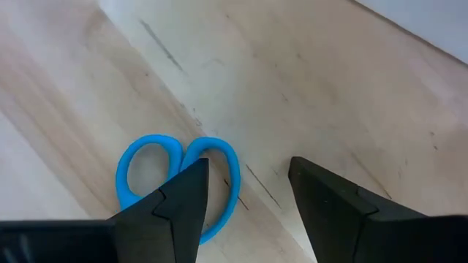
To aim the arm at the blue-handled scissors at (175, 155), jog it 36 mm left and 8 mm up.
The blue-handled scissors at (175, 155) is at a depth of 107 mm.
